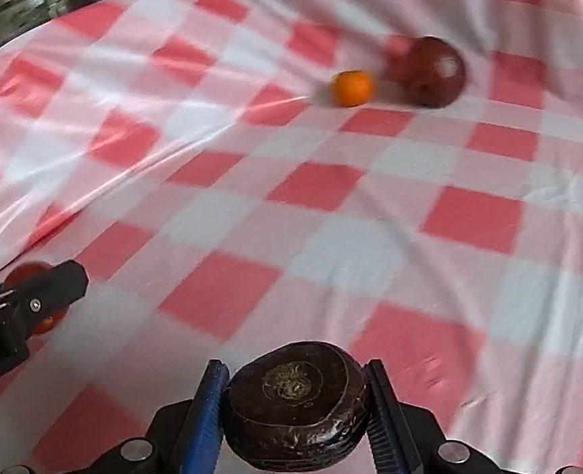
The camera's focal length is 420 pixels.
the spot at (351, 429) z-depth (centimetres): 9
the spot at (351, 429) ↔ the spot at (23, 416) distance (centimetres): 20
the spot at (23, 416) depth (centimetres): 18
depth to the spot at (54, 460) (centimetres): 16
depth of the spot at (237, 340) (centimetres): 20
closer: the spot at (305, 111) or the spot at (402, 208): spot at (402, 208)
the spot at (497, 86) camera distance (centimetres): 36
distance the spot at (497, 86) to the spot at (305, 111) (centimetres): 20
